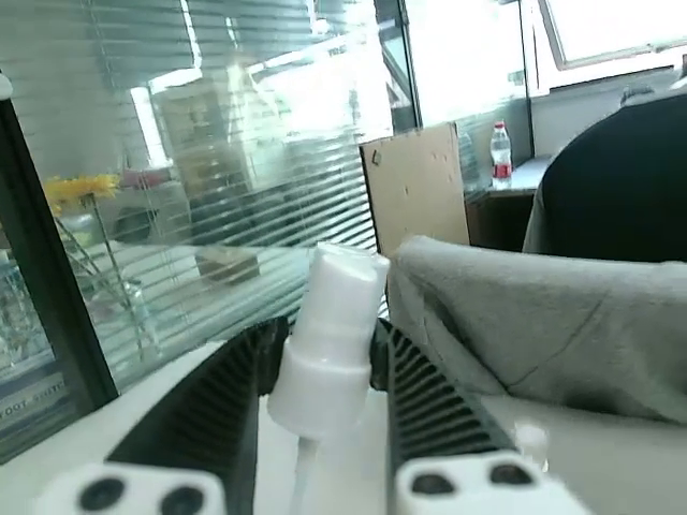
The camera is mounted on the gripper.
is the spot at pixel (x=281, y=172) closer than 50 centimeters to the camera no
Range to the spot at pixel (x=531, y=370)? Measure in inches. approx. 18.0 inches
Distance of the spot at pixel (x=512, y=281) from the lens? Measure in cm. approx. 40.0 centimeters
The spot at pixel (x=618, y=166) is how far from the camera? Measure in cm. approx. 70.8 centimeters
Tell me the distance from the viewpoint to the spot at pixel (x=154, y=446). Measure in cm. approx. 8.2 centimeters
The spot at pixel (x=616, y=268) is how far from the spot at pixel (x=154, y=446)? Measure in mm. approx. 362 millimeters
